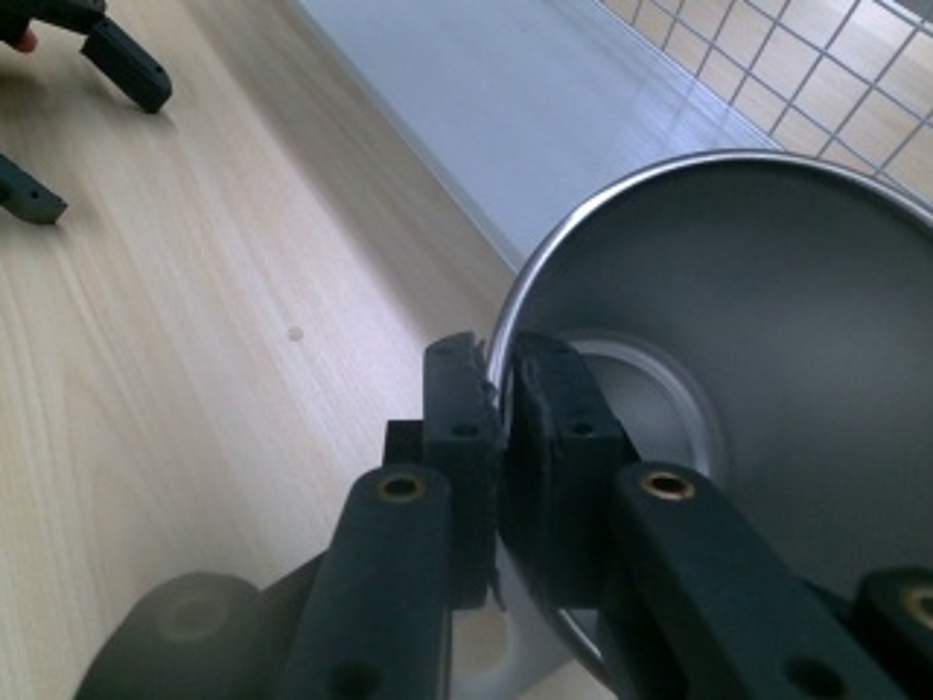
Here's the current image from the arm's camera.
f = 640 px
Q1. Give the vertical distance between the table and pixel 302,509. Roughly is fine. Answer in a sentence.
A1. Its height is 0 centimeters.

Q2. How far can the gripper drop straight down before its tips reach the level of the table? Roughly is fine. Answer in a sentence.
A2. The drop is 11 centimeters.

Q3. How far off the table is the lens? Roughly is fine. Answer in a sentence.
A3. It's 21 centimeters up.

